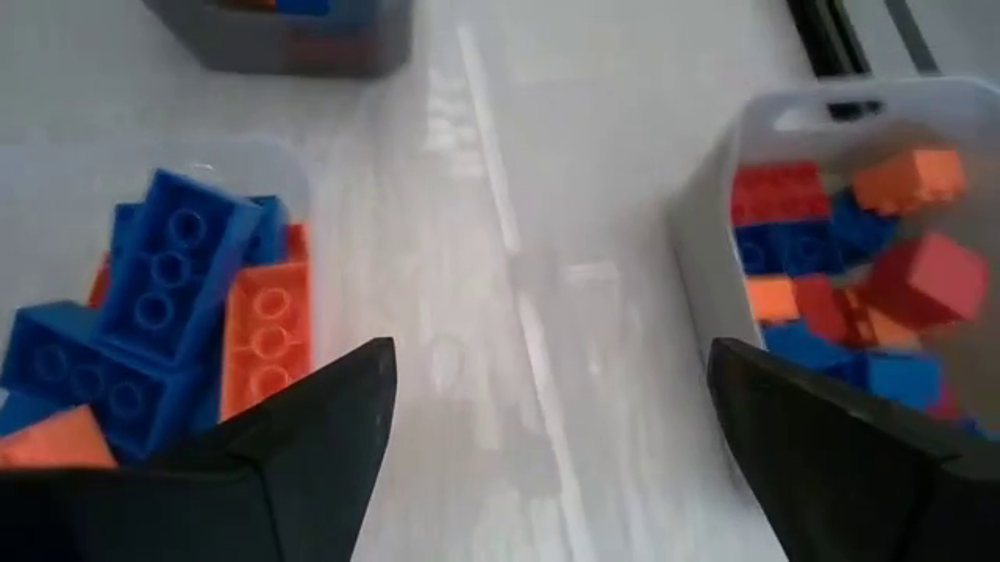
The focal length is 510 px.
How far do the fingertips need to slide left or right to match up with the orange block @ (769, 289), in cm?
Right: 11.8 cm
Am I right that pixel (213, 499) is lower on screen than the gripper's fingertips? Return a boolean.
True
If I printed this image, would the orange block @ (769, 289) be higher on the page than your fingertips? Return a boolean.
True
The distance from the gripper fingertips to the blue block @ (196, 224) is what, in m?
0.146 m
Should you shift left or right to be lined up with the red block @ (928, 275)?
Right
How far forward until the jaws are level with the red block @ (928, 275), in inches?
4.4 in
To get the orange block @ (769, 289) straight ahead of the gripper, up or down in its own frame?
Down
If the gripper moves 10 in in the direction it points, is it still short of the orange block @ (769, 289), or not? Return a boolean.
False
